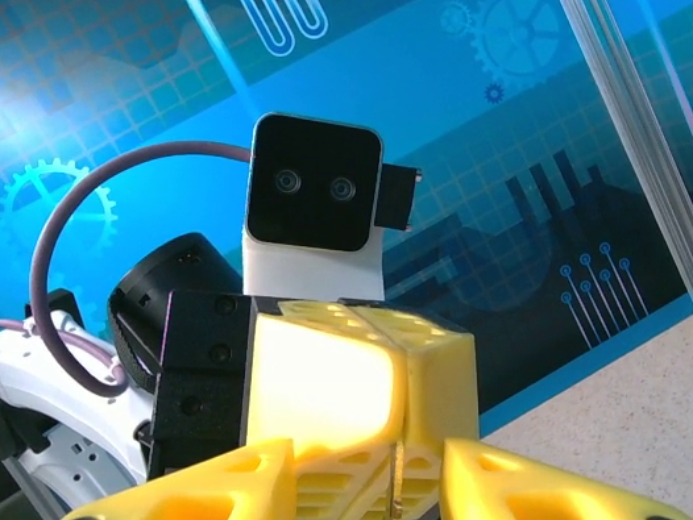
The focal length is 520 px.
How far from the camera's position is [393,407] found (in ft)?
0.279

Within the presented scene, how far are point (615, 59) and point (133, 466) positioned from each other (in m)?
0.818

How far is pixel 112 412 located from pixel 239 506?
0.897 ft

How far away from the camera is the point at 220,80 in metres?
0.743

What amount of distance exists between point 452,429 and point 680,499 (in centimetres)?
51.3

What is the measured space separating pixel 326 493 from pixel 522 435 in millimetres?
661

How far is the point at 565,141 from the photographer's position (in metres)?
0.790

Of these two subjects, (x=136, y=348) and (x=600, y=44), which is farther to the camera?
(x=600, y=44)

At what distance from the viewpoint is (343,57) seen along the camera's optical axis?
29.72 inches

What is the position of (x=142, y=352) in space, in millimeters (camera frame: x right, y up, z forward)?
(-92, -42, 235)

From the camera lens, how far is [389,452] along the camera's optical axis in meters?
0.088

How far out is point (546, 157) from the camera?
0.790 m

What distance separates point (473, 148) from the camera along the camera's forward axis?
2.559 ft

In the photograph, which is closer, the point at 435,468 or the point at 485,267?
the point at 435,468

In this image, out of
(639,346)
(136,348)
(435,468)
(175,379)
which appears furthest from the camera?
(639,346)

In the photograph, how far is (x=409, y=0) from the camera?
757 millimetres

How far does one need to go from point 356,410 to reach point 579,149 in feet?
2.675

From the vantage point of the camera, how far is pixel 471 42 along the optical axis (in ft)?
2.521

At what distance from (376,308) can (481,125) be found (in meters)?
0.695

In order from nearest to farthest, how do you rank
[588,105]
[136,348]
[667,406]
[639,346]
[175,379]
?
[175,379] → [136,348] → [667,406] → [639,346] → [588,105]

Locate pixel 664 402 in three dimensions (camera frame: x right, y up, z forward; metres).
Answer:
(0.383, -0.171, 0.601)

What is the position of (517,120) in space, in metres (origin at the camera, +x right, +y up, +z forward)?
(0.260, 0.213, 0.782)

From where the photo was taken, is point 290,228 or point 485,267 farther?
point 485,267
